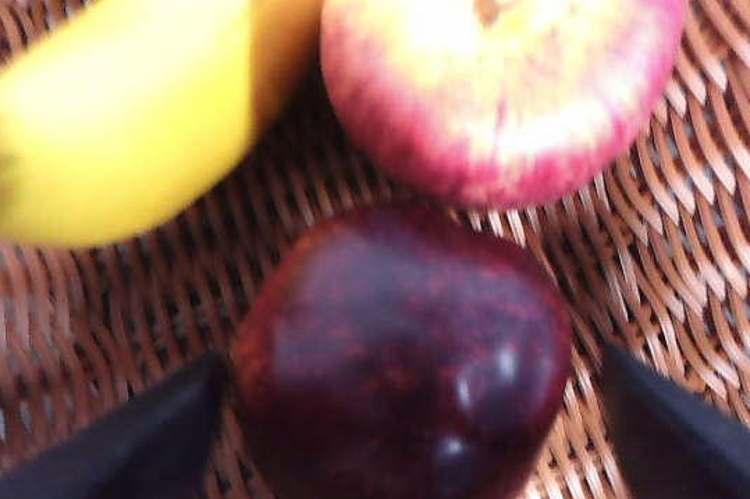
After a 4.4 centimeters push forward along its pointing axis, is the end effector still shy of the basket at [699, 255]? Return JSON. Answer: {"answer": false}
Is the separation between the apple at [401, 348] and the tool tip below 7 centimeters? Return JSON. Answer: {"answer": true}
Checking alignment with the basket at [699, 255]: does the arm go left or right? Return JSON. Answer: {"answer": "right"}
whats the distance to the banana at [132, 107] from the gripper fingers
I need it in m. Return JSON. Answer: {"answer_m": 0.069}
